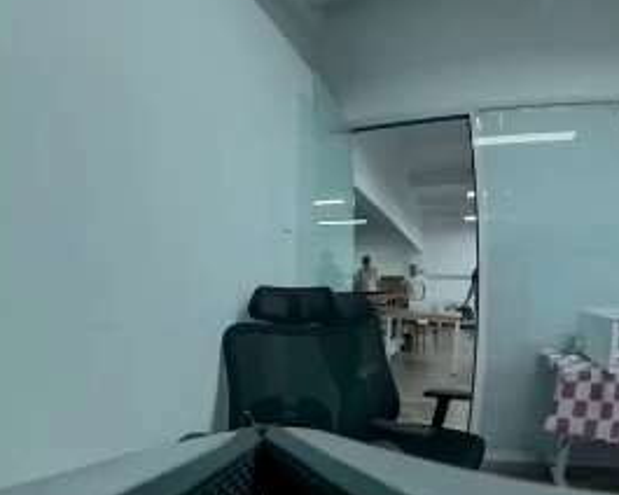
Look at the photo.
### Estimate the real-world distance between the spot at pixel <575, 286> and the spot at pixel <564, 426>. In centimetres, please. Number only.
97.3

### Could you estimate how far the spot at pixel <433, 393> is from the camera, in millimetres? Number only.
1637

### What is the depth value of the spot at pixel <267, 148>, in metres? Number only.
1.647

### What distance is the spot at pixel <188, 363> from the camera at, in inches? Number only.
43.5

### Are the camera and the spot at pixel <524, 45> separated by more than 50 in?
yes

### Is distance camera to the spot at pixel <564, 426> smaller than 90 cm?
no

